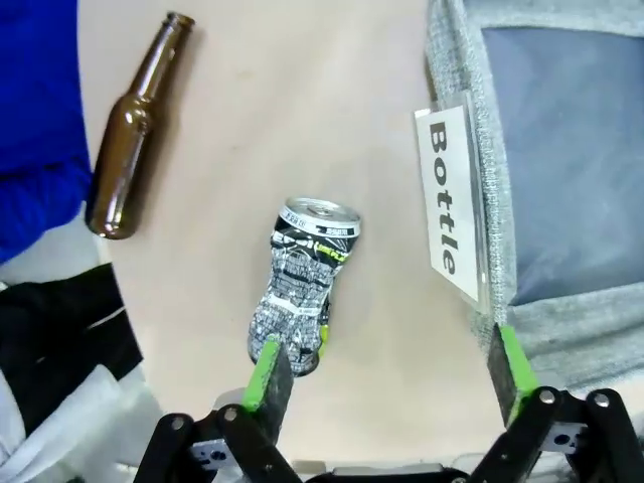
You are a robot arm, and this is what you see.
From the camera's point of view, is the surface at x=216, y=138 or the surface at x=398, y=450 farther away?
The surface at x=398, y=450
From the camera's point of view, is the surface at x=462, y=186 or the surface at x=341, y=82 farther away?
The surface at x=341, y=82
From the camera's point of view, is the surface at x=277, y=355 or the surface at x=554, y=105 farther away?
The surface at x=554, y=105
